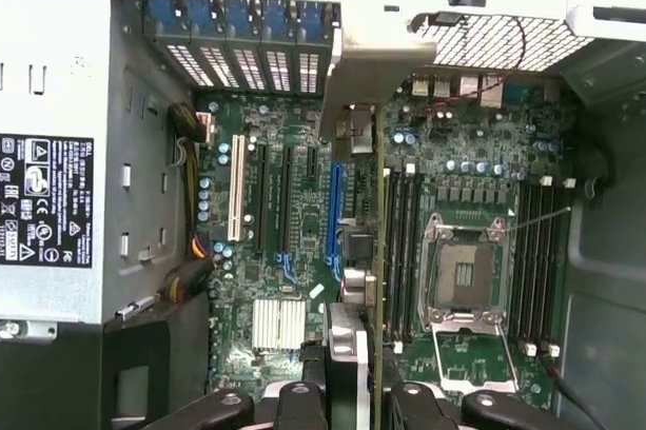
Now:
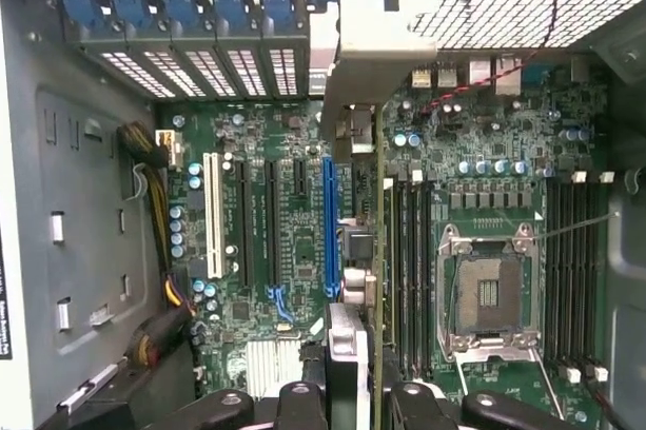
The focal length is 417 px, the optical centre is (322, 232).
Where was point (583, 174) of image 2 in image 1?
[549, 178]
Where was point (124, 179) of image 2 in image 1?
[168, 149]
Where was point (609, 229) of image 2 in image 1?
[570, 228]
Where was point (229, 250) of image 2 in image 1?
[247, 218]
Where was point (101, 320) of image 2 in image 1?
[145, 258]
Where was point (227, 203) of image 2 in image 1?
[248, 179]
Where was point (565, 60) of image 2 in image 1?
[540, 82]
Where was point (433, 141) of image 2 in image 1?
[427, 142]
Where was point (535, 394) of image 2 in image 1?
[498, 366]
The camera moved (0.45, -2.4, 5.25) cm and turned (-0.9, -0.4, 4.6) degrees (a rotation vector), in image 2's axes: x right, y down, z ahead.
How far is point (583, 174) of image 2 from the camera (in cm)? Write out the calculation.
In image 1: (549, 178)
Lens distortion: small
With the camera's turn undone = (549, 178) rotated by (0.9, 0.4, -4.6) degrees = (548, 153)
Parallax in x = 548 - 583 = -35 px
Pixels from centre = 548 - 322 = 226 px
Depth = (focal length * move right - pixels from centre * move ahead) / parallax = (417 * 0.45 - 226 * 5.25) / (-35) = (187.65 - 1186.5) / (-35) = -998.85 / (-35) = 28.5 cm
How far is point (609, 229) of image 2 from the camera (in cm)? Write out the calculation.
In image 1: (570, 228)
Lens distortion: small
With the camera's turn undone = (570, 228) rotated by (0.9, 0.4, -4.6) degrees = (573, 201)
Parallax in x = 573 - 609 = -36 px
Pixels from centre = 573 - 322 = 251 px
Depth = (focal length * move right - pixels from centre * move ahead) / parallax = (417 * 0.45 - 251 * 5.25) / (-36) = (187.65 - 1317.75) / (-36) = -1130.1 / (-36) = 31.4 cm
